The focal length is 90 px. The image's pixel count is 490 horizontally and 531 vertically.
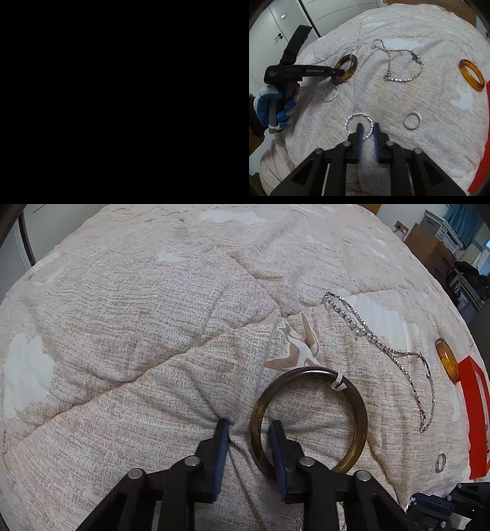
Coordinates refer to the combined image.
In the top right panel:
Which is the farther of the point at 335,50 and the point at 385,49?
the point at 335,50

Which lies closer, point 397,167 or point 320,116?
point 397,167

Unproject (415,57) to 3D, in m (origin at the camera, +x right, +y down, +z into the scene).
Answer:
(0.082, -0.076, 0.131)

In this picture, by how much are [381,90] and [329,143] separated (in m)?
0.103

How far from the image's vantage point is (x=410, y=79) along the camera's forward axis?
4.58 inches

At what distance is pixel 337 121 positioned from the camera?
124 millimetres

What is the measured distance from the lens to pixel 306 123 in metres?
0.143

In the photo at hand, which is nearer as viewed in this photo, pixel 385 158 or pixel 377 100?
pixel 385 158

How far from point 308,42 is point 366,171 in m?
1.341

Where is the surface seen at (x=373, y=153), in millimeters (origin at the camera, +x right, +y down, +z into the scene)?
(5, 57, 90)

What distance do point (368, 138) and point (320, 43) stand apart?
0.453m

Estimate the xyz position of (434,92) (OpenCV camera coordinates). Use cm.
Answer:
(8.7, -1.1, 9.8)

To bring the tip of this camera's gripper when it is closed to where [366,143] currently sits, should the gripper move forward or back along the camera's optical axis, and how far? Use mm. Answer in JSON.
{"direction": "back", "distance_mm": 32}

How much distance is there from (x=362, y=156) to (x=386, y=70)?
123mm

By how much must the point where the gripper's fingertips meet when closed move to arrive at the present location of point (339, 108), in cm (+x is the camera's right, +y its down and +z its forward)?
(-4.4, -2.6, 0.5)

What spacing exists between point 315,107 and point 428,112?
0.604 feet

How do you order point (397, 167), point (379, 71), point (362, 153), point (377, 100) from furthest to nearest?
1. point (379, 71)
2. point (377, 100)
3. point (362, 153)
4. point (397, 167)

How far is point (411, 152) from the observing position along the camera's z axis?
6.6cm

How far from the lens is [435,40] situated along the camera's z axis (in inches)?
5.88

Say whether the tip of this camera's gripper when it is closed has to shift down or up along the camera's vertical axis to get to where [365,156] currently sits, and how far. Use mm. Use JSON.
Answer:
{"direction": "down", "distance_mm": 25}

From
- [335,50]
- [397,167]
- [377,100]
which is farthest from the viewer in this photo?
[335,50]

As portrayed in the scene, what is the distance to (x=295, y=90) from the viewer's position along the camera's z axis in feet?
0.452

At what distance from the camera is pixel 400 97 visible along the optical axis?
11.0cm

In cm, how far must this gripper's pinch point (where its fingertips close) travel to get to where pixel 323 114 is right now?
8.0

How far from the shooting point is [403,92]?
111 millimetres

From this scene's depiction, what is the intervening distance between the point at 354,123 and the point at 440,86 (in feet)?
0.419

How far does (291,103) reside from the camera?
0.133 meters
